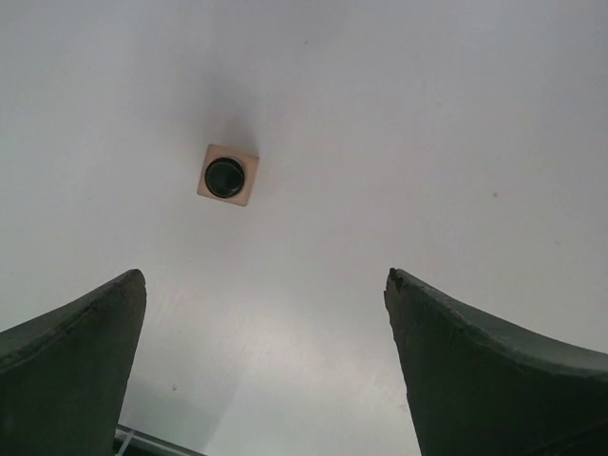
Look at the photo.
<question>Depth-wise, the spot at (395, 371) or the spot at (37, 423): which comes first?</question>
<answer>The spot at (37, 423)</answer>
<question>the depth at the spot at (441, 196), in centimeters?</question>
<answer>32.2 centimeters</answer>
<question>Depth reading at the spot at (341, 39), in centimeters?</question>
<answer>29.3 centimeters</answer>
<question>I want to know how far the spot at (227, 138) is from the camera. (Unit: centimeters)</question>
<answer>29.8 centimeters</answer>
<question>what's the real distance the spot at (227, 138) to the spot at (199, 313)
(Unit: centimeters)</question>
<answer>13.9 centimeters</answer>
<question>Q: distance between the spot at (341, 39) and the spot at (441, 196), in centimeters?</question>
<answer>13.8 centimeters</answer>
